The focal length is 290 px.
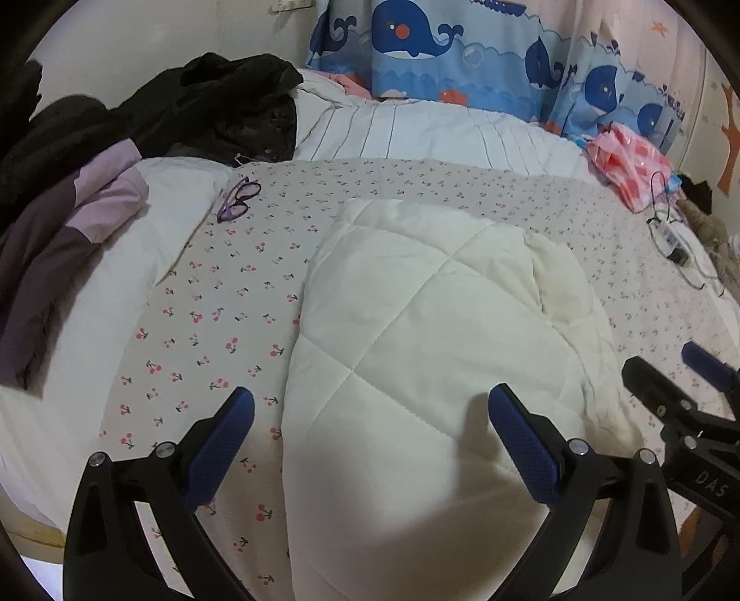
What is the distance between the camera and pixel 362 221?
21.2 centimetres

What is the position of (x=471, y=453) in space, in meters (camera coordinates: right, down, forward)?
(0.043, 0.062, 0.106)

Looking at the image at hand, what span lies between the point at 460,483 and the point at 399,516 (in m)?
0.029

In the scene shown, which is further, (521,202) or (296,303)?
(521,202)

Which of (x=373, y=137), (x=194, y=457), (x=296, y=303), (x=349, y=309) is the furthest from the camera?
(x=373, y=137)

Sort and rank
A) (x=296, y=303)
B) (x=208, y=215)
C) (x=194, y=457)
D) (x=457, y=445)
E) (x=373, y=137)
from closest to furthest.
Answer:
(x=194, y=457) → (x=457, y=445) → (x=296, y=303) → (x=208, y=215) → (x=373, y=137)

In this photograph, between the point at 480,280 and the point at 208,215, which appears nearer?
the point at 480,280

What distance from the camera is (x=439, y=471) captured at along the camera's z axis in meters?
0.103

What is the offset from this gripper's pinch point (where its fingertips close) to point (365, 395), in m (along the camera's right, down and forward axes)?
(-0.002, 0.005, -0.004)

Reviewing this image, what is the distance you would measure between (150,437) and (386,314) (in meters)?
0.239

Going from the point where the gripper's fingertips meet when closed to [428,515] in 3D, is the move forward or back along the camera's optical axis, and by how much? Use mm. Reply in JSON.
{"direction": "back", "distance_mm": 37}

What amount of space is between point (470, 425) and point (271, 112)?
0.688 meters

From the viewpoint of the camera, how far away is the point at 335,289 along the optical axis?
0.568 feet

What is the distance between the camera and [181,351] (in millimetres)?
244

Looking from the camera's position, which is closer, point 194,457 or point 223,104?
point 194,457

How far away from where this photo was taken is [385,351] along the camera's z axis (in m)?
0.137

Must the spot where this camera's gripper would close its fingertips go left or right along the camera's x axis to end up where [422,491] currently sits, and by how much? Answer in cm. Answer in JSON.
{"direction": "right", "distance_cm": 2.2}

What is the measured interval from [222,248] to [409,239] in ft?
0.925

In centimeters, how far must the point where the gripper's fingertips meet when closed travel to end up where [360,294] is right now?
5.3

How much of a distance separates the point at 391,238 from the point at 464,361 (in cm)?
9.7

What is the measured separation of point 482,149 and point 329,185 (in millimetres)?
402

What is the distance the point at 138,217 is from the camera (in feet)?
0.899

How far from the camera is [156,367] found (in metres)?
0.224

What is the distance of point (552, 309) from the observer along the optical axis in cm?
16.5

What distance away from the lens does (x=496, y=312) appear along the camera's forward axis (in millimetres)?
146

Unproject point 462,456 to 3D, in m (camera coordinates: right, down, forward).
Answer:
(0.039, 0.063, 0.105)

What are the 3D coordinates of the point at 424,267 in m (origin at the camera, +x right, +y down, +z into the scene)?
(0.032, -0.024, 0.165)
